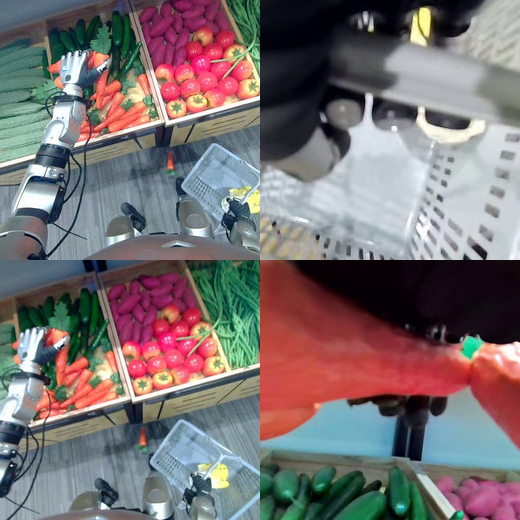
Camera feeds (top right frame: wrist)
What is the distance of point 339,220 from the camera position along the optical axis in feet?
1.185

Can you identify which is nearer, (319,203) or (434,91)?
(434,91)

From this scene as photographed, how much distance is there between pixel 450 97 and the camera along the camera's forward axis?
7.1 centimetres

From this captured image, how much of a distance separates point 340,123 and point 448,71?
0.045m

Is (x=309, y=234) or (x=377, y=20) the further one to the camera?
(x=309, y=234)

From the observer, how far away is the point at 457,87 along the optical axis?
0.069 m

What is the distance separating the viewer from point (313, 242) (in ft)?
1.035

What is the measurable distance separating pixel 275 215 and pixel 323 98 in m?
0.301

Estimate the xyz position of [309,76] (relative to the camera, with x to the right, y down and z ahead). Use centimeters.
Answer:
(-1.8, -1.2, 5.8)

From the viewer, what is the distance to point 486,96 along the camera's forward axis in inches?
2.78

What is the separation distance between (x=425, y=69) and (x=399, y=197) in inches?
12.36

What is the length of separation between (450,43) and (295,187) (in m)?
0.312

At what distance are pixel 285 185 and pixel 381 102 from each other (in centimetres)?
31.1

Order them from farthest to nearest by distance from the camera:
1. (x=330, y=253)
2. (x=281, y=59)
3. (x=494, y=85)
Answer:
1. (x=330, y=253)
2. (x=494, y=85)
3. (x=281, y=59)

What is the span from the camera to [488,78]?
70 millimetres

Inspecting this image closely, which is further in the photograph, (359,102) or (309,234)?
(309,234)

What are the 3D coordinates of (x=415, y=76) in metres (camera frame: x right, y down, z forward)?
(0.006, -0.013, 0.068)

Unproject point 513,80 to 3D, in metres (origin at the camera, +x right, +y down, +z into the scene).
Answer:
(0.030, -0.012, 0.071)

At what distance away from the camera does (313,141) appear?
0.275ft

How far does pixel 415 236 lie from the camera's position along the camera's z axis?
0.346 meters

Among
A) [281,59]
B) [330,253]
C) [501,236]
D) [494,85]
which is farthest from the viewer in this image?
[330,253]

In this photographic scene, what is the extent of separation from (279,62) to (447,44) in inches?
3.25

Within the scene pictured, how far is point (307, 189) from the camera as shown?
360 mm
